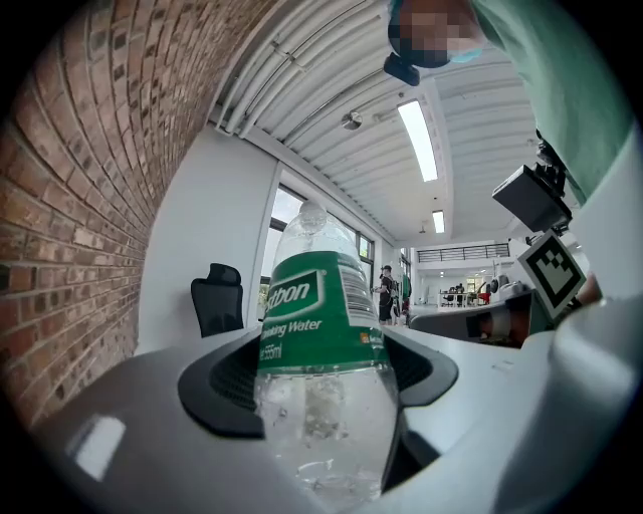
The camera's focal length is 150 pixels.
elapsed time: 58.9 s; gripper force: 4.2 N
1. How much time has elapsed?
58.9 s
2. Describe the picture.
A fisheye view shows a plastic water bottle with a green label up close in a bright office with a brick wall, a black chair and a person leaning in at the upper right.
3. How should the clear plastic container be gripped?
Gently, so it doesn't crush
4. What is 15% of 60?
15% of 60 is 9.
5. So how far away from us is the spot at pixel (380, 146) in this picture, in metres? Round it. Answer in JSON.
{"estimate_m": 1.7}
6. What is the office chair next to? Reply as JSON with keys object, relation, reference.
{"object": "office chair", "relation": "next to", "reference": "white wall"}
